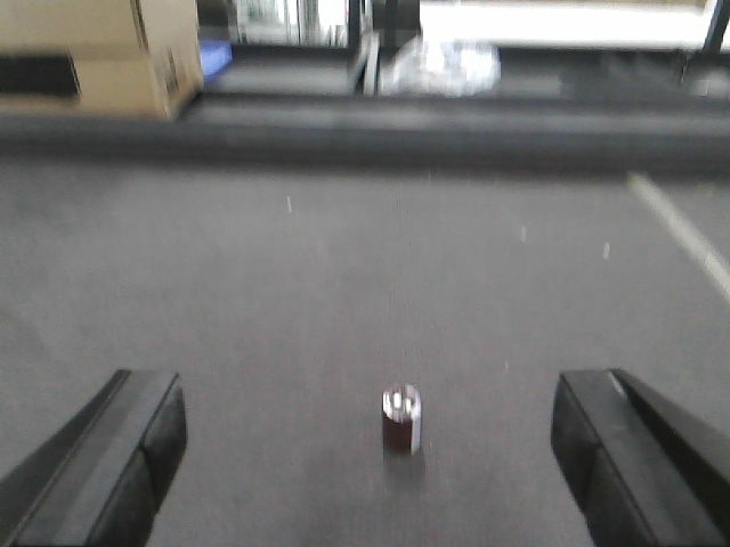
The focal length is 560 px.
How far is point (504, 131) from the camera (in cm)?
85.4
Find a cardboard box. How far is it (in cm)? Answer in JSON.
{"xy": [34, 25], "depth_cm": 78.2}
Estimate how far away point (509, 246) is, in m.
0.692
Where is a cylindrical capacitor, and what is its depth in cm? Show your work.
Position in the image: (402, 399)
Endpoints: (402, 384), (402, 451)
Apparent span = 451 - 384 = 67 px
Real span ≈ 5.0 cm
Distance = focal length · real span / apparent span = 560 · 5.0 / 67 = 41.8 cm
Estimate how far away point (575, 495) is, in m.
0.107
